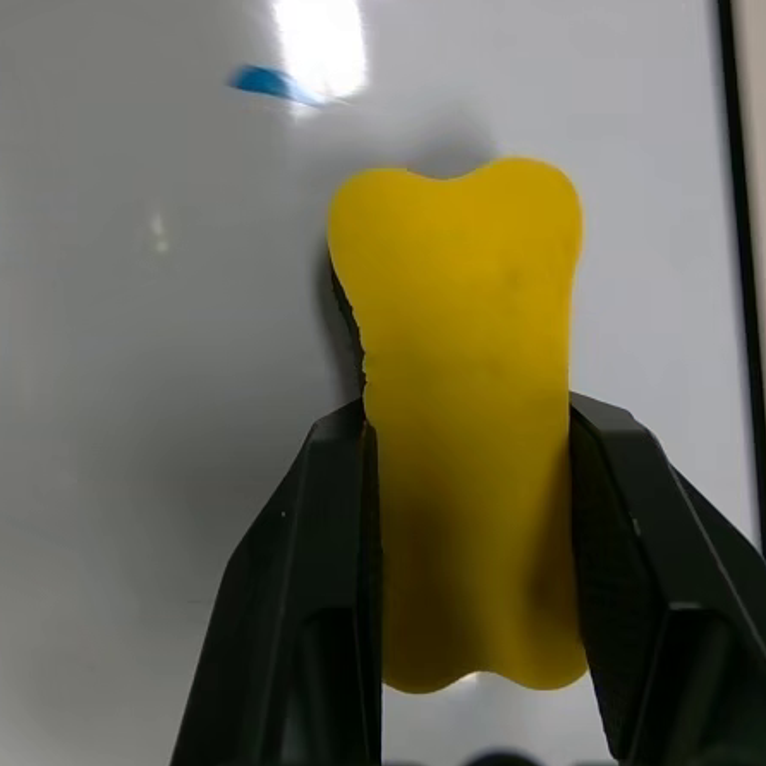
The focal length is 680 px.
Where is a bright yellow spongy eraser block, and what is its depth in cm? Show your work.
Location: (454, 270)
Edges: (453, 179), (466, 673)
Apparent span = √((466 − 453)² + (673 − 179)²) = 494 px
Real span ≈ 6.4 cm
Depth = focal length × real span / apparent span = 680 × 6.4 / 494 = 8.8 cm
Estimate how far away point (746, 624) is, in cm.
6.0
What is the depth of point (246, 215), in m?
0.100
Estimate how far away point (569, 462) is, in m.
0.085
